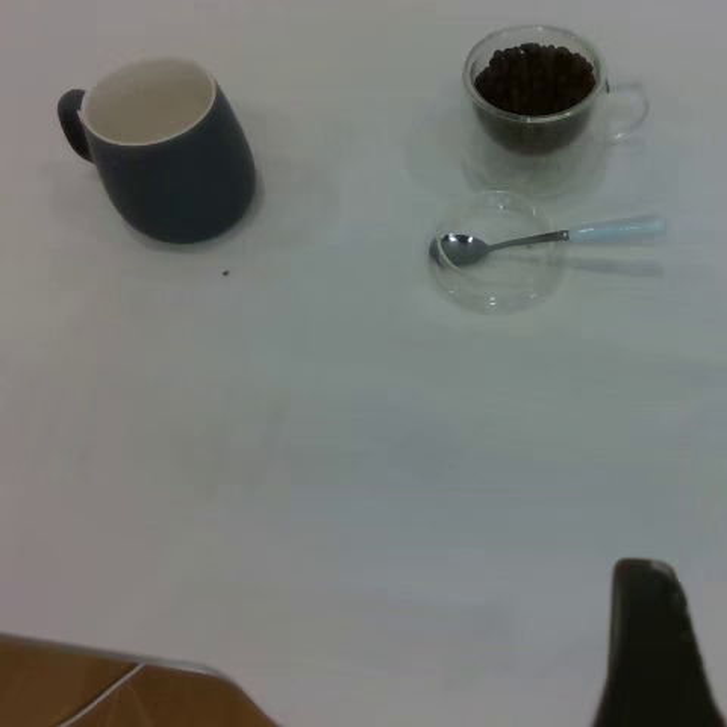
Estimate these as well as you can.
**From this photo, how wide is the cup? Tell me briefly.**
9.0 centimeters, roughly.

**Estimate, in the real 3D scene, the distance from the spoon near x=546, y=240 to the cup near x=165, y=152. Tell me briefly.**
Around 23.7 centimeters, point to point.

